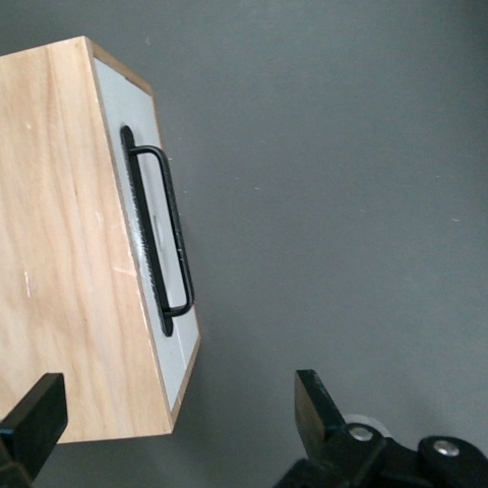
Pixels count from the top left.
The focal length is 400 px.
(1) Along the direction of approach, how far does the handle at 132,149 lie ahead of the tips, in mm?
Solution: 206
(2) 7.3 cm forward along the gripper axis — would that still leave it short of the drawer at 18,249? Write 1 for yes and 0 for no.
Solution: 1
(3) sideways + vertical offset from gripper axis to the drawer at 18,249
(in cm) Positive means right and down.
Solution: (-15.3, -4.5)
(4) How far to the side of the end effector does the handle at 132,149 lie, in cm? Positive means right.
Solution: -5.7
